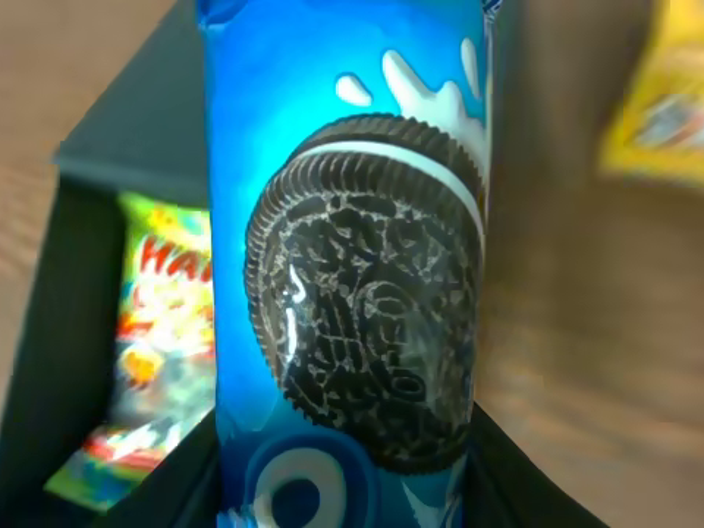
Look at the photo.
depth from camera for the Haribo packet at pixel (159,352)
~0.289 m
Is the Oreo packet at pixel (349,279) farther from the camera than the container at pixel (57,338), or is it the other way around?
the container
Nearer to camera: the spot at pixel (552,154), or the spot at pixel (28,131)?
the spot at pixel (552,154)
